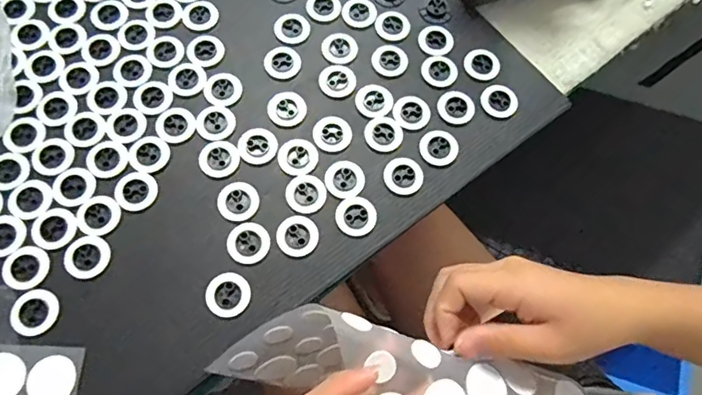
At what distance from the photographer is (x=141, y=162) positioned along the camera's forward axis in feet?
1.180

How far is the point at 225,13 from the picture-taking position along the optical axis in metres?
0.411

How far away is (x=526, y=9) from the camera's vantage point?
44.1 cm

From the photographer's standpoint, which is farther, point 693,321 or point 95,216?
point 95,216

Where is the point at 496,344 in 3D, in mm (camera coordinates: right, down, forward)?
(83, 84, 288)

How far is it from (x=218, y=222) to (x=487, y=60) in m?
0.246

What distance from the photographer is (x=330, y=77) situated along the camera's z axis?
39.5cm

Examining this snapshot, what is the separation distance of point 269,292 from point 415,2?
269mm

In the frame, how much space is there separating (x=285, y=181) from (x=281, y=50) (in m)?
0.111

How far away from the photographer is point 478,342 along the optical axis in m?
0.288

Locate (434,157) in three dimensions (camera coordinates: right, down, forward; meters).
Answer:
(0.062, -0.030, 0.377)

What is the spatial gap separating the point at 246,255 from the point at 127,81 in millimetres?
165

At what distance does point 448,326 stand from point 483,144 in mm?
148

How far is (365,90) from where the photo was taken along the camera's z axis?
39.1cm

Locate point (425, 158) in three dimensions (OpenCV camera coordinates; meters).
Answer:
(0.055, -0.029, 0.377)

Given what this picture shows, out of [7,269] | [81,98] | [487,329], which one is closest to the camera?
[487,329]

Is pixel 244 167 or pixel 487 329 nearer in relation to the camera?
pixel 487 329

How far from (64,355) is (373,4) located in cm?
34.2

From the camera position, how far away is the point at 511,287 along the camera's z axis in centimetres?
29.2

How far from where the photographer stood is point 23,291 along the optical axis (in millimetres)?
323

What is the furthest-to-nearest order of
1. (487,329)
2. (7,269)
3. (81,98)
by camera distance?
(81,98) > (7,269) > (487,329)

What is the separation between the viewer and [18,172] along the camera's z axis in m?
0.351

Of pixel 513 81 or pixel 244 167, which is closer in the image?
pixel 244 167
